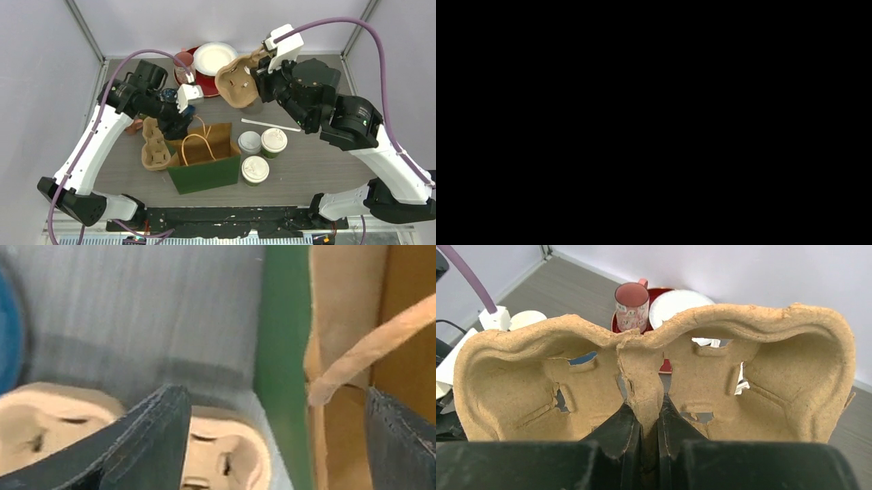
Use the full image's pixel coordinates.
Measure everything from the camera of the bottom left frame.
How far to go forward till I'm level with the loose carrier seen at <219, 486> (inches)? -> 2.7 inches
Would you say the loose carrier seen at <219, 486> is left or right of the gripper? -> left
